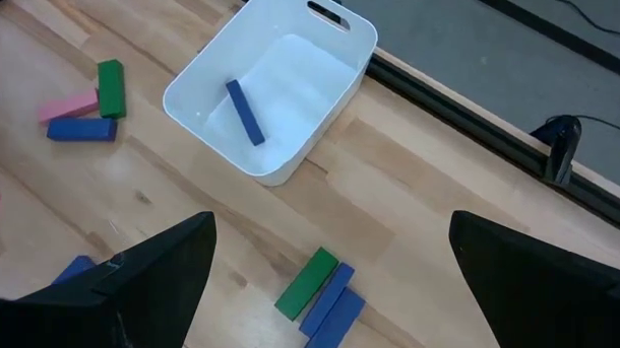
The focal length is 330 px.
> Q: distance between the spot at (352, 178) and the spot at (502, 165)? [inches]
Around 6.6 inches, point to point.
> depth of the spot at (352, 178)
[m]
Around 0.369 meters.
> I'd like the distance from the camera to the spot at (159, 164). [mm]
383 millimeters or so.
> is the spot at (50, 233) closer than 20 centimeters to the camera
no
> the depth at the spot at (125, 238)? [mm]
Close to 361 millimeters.
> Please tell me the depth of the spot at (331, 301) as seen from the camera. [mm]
The spot at (331, 301) sits about 315 millimeters away.
